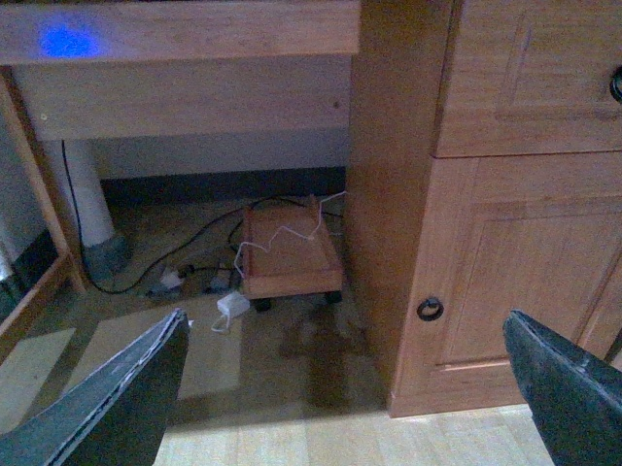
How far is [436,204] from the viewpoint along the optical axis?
49.8 cm

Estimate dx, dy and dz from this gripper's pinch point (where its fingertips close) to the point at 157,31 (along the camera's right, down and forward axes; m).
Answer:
(-0.134, -0.192, 0.215)

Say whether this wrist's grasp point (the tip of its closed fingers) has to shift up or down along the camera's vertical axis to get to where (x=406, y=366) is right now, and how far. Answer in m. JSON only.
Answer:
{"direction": "down", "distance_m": 0.198}

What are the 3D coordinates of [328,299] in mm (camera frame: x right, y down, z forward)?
(45, 166, 1039)

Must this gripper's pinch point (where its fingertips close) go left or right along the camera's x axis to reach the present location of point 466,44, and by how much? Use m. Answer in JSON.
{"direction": "right", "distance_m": 0.152}

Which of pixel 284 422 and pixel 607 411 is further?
pixel 284 422

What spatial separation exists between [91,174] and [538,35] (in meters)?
1.051

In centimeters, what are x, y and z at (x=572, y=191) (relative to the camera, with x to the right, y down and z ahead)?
(34.5, -6.1, 50.6)

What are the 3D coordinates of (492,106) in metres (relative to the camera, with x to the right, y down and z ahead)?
(0.203, -0.147, 0.430)

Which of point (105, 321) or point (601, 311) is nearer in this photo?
point (601, 311)

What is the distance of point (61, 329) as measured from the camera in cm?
98.8

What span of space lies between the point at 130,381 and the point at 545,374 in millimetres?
88

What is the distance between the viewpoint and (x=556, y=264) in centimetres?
57.6

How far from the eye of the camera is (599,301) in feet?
2.059

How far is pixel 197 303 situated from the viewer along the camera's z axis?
3.466ft

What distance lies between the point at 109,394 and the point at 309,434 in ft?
2.425

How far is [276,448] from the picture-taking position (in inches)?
27.56

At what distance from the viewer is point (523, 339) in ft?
0.306

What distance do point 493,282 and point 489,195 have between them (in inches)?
6.15

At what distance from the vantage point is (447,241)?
53.2cm

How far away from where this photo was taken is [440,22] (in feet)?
1.377

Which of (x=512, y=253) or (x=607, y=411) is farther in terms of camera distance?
(x=512, y=253)

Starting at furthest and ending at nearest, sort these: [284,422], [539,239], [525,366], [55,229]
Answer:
[55,229], [284,422], [539,239], [525,366]

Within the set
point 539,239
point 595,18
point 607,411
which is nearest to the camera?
point 607,411

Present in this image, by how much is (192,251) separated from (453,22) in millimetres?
1085

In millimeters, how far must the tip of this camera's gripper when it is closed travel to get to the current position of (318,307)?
943

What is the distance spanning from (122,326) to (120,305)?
0.093 metres
